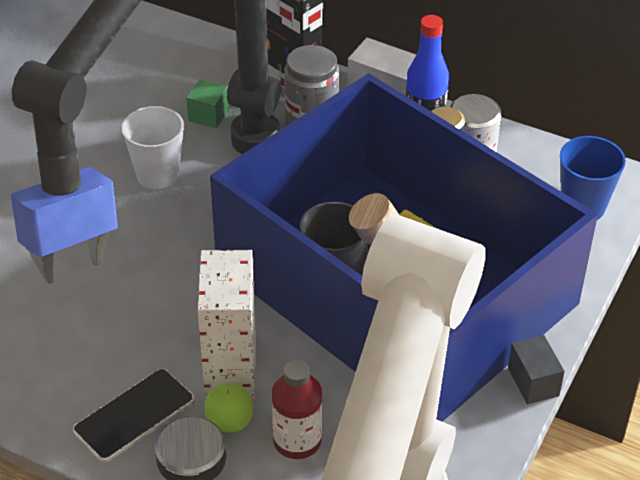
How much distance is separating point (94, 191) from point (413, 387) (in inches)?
19.65

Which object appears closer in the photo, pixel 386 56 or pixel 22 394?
pixel 22 394

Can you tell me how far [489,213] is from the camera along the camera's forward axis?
1.899 meters

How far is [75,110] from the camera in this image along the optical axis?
1553 mm

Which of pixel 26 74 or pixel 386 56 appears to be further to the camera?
pixel 386 56

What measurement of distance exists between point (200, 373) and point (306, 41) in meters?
0.577

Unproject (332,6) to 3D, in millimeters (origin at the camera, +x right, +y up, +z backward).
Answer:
(22, 409, -2428)

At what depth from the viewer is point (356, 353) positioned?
69.46 inches

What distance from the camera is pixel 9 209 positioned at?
6.555ft

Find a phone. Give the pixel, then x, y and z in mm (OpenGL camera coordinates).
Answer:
(133, 415), at (-233, -219, -1730)

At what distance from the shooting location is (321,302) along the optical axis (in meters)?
1.762

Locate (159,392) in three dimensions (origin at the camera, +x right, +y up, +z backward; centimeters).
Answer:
(-20.3, -19.3, -175.6)

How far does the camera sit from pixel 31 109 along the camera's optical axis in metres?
1.539

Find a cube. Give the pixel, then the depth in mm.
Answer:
(207,103), 2094 mm

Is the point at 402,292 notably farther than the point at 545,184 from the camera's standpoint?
No

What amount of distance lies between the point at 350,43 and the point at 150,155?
62.2 cm

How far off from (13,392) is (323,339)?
0.402 m

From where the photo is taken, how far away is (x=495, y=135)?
1.998m

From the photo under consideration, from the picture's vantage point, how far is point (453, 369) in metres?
1.674
